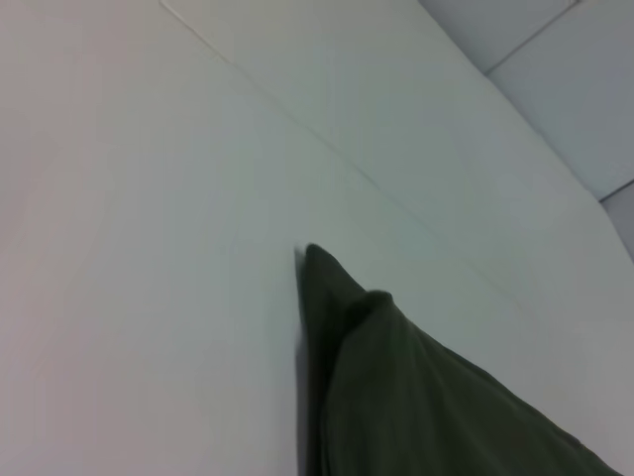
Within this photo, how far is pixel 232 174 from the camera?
0.267m

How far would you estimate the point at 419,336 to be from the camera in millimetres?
309

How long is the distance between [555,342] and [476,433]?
8.53 inches

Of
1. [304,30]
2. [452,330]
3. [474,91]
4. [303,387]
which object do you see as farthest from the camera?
[474,91]

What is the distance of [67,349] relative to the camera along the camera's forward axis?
0.162 m

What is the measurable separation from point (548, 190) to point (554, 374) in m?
0.443

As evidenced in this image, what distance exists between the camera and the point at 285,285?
9.91 inches

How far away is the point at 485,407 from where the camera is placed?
320mm

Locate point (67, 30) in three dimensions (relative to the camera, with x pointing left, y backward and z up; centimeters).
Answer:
(9.4, -23.6, 8.2)

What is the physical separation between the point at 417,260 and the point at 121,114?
0.203 m

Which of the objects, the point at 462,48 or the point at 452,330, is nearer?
the point at 452,330

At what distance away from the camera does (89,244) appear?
18.7cm

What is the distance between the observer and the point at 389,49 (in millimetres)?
606

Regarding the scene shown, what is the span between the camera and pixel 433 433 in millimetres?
265

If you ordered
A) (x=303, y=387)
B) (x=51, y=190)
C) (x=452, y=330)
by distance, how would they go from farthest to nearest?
(x=452, y=330)
(x=303, y=387)
(x=51, y=190)

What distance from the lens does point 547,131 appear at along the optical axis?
102.8 cm

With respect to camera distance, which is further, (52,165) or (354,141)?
(354,141)

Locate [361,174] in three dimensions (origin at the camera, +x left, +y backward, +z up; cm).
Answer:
(-3.2, -37.7, 4.3)

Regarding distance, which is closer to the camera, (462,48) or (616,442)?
(616,442)

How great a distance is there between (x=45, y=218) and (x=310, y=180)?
0.536ft

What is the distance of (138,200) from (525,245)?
0.454 m

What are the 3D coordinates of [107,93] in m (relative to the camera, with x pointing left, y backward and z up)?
(0.077, -0.232, 0.057)

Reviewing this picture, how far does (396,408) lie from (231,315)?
8.4 cm
